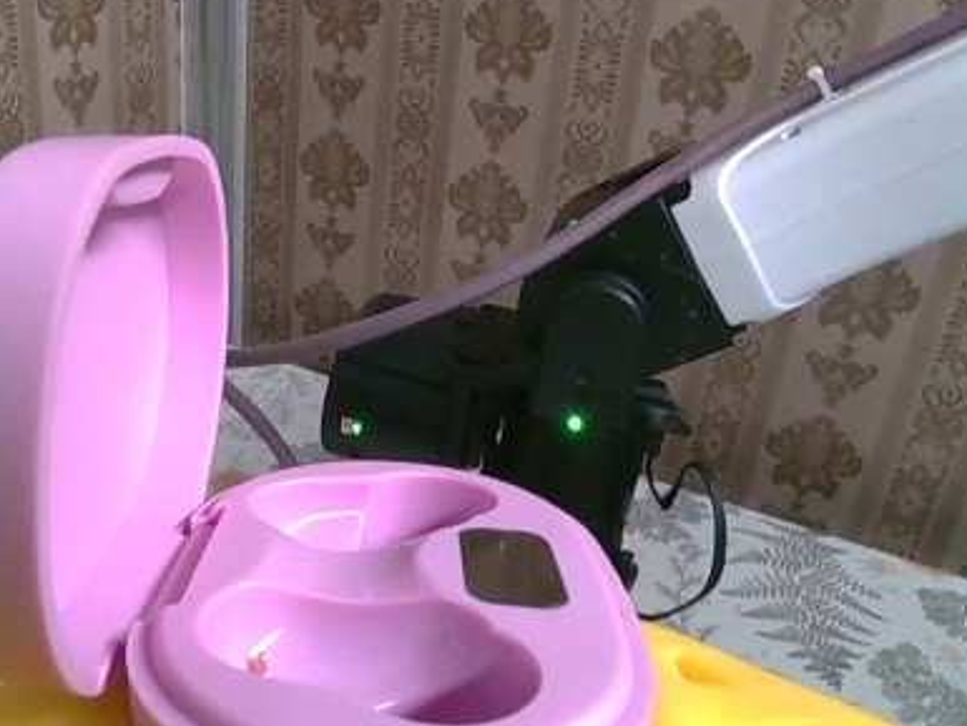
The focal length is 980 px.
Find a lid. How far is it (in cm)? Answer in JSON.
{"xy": [26, 506], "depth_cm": 5.8}
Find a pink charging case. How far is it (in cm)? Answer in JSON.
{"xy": [385, 661], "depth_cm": 7.6}
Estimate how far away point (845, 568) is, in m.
0.645
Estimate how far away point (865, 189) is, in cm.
30.8
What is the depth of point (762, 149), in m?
0.315
